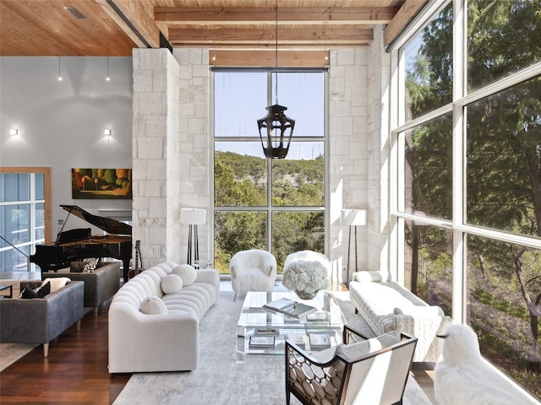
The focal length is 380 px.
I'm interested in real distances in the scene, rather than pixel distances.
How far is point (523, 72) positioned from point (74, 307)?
501 centimetres

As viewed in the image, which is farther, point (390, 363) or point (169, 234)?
point (169, 234)

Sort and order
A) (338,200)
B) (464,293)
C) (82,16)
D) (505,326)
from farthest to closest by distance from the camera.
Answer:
(338,200) → (82,16) → (464,293) → (505,326)

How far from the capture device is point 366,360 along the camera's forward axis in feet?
8.01

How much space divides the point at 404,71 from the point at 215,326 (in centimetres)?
456

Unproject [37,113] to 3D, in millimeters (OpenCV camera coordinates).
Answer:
(-4614, -1767, 7477)

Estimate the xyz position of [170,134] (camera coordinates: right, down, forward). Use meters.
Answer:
(-1.67, -1.13, 6.29)

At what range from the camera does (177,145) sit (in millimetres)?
6797

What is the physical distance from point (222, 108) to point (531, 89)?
537cm

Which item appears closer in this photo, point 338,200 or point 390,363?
point 390,363

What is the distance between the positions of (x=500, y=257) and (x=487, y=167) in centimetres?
82

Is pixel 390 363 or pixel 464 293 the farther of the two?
pixel 464 293

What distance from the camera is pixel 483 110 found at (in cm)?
349

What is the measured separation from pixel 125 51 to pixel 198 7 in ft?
7.49

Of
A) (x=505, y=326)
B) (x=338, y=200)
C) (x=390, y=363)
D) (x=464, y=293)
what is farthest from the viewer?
(x=338, y=200)

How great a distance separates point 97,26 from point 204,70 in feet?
6.04

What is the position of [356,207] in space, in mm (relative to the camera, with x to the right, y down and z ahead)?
(1599, 102, 7031)

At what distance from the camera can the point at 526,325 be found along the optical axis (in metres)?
2.98

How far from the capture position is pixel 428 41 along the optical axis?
481cm

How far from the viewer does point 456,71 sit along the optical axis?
393cm

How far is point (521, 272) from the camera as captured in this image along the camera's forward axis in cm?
301

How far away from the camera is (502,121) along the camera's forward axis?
3205 mm

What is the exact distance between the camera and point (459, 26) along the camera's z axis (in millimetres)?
3926
